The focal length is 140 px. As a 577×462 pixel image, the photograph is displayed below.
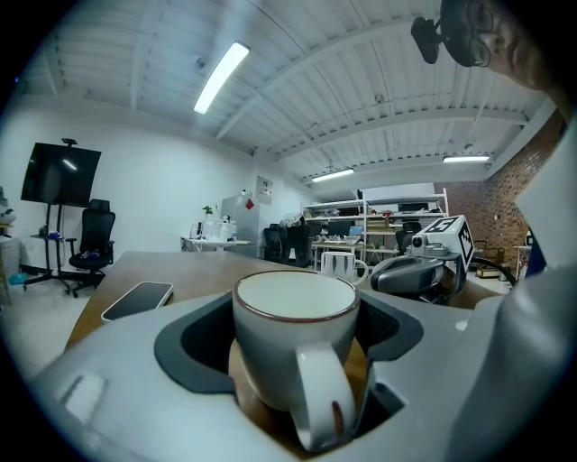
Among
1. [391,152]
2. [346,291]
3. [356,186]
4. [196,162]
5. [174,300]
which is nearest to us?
[346,291]

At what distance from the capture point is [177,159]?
5.992 ft

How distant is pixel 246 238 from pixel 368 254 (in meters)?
2.998

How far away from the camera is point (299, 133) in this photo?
2.518m

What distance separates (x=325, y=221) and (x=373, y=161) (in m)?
2.162

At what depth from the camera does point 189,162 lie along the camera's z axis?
79.06 inches

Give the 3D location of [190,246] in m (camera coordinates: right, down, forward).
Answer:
(-1.597, 0.297, 1.903)

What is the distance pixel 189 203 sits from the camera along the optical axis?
2.049 meters

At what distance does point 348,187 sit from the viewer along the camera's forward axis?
157.87 inches

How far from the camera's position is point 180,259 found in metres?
0.497

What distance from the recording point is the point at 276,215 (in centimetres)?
345.5

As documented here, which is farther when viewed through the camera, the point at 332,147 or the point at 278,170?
the point at 278,170

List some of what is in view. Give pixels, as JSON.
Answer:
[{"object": "cup", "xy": [293, 352]}]

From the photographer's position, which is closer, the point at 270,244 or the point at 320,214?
the point at 270,244

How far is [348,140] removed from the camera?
98.25 inches

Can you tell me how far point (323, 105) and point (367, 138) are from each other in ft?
4.037

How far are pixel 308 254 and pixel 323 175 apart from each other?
2296mm

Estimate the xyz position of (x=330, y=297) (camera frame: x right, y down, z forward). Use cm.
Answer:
(2.7, 4.5, 8.2)
